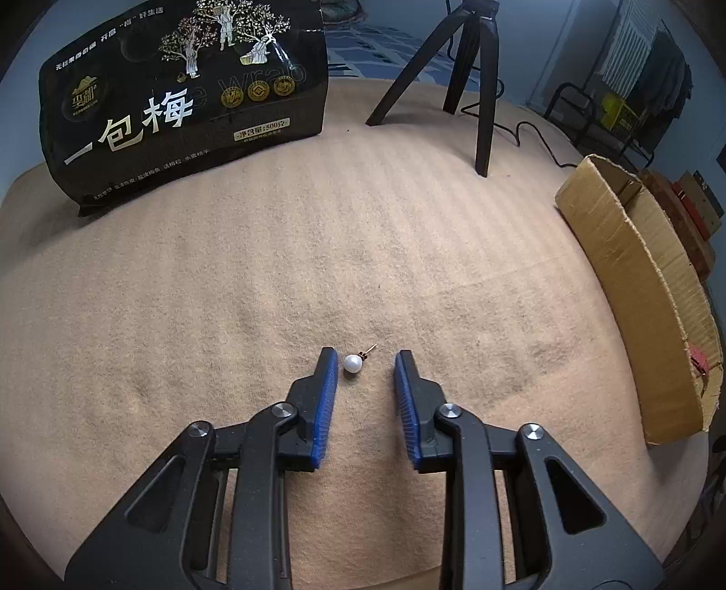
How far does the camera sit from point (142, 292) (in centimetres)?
12.5

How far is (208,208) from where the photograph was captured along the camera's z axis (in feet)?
0.530

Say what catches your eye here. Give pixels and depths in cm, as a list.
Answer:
- black tripod [488,83]: 18.0 cm
- black printed bag [181,100]: 13.2 cm
- small white pearl earring [353,363]: 12.0 cm

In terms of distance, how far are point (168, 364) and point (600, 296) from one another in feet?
0.986

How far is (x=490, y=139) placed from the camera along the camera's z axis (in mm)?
214

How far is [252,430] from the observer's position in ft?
0.223

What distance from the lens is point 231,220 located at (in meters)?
0.158

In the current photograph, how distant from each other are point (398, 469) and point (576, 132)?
2.474 meters

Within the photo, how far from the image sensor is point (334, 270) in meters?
0.149

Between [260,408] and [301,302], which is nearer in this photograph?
[260,408]

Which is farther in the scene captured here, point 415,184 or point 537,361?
point 415,184

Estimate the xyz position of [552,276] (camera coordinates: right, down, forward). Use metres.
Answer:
(0.139, -0.007, 0.172)

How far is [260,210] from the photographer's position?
165 millimetres

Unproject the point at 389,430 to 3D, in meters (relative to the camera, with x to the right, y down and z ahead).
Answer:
(0.012, 0.063, 0.110)

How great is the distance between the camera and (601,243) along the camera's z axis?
0.547ft

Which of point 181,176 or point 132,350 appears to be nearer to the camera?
point 132,350

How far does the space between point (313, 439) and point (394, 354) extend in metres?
0.067

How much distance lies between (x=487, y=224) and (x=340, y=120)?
0.560ft
